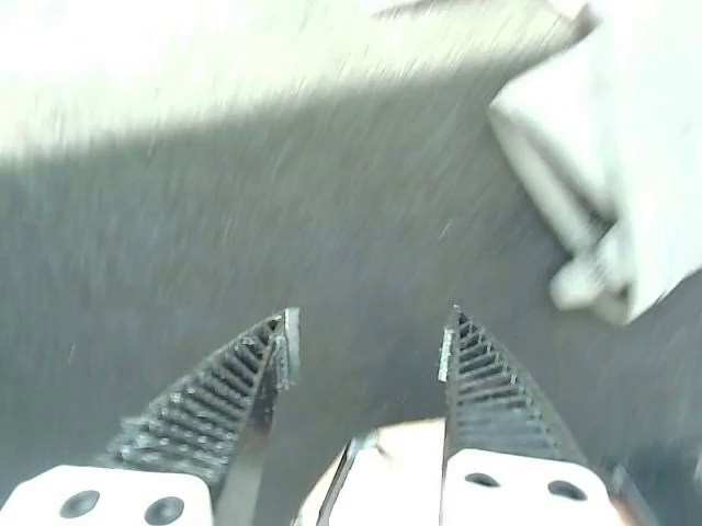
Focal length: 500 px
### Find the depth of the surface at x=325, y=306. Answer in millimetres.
Approximately 193 millimetres.

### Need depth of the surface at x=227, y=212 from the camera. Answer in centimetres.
Approximately 17.7 centimetres.

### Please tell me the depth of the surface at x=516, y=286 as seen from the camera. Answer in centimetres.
Approximately 18.9 centimetres.

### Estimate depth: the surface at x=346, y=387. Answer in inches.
Approximately 8.2 inches.

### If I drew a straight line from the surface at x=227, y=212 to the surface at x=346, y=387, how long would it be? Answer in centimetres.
Approximately 8.8 centimetres.

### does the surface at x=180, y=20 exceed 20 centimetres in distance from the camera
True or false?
False.

